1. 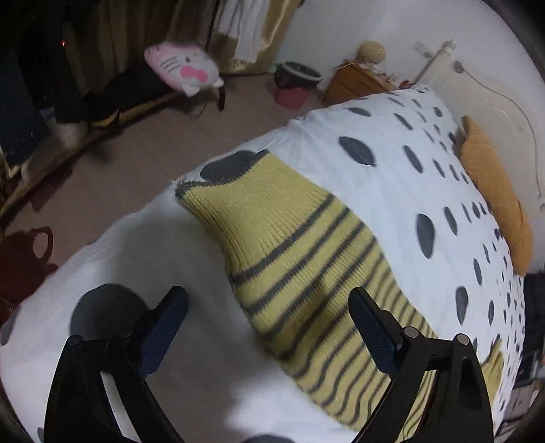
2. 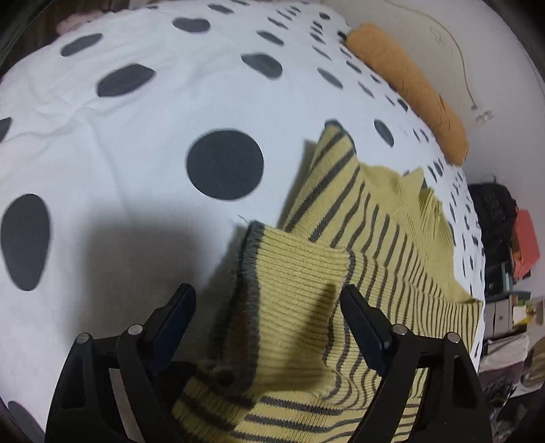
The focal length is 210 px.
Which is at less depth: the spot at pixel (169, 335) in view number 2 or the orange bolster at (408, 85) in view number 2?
spot at pixel (169, 335) in view number 2
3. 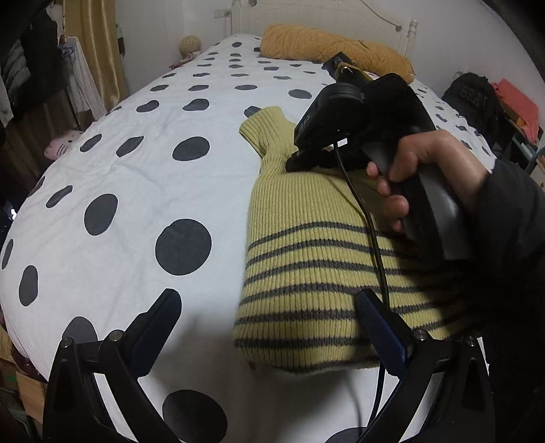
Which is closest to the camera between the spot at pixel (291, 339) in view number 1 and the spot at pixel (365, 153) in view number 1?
spot at pixel (291, 339) in view number 1
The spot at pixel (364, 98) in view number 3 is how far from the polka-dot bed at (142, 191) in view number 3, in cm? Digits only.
27
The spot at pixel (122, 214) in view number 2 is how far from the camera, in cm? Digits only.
11
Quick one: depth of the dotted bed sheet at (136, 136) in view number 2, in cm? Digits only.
12
